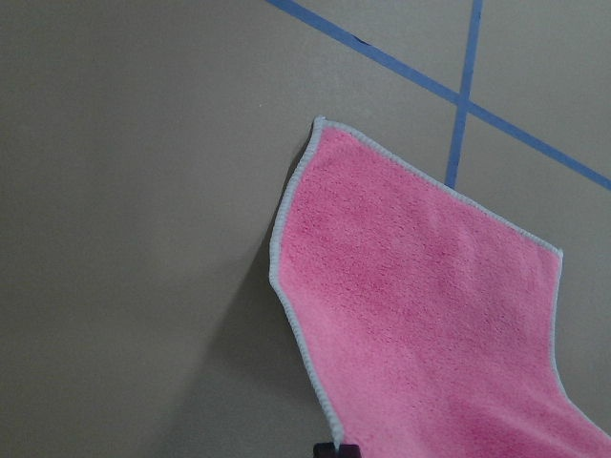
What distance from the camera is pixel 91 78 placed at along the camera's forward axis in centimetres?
23.5

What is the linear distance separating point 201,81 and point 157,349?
15.4 cm

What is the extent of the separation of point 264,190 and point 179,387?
0.397 ft

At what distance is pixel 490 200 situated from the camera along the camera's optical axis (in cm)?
34.5

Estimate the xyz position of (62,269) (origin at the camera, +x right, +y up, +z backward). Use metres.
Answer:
(-0.121, -0.019, -0.221)

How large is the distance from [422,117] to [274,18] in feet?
0.411

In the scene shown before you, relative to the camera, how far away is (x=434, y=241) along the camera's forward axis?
1.024ft

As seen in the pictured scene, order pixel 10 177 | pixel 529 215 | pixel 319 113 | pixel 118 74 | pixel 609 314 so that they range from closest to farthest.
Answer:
1. pixel 10 177
2. pixel 118 74
3. pixel 319 113
4. pixel 529 215
5. pixel 609 314

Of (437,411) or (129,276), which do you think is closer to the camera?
(129,276)

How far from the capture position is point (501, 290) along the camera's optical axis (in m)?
0.336

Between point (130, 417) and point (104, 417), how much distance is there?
0.040ft

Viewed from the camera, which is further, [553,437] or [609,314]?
[609,314]

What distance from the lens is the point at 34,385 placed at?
0.693ft

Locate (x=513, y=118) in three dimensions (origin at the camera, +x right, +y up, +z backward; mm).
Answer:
(172, 93, -367)

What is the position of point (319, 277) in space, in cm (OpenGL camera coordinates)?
(0.9, -2.9, -27.3)

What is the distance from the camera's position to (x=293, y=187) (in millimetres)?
274

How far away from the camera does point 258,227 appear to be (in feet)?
0.868

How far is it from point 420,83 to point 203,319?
228 millimetres

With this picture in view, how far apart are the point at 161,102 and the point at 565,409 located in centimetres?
36.2

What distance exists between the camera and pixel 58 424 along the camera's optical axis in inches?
8.41

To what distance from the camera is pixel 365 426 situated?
21.5 centimetres

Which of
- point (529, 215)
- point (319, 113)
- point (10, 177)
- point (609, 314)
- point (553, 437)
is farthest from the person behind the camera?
point (609, 314)

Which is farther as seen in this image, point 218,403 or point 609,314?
point 609,314
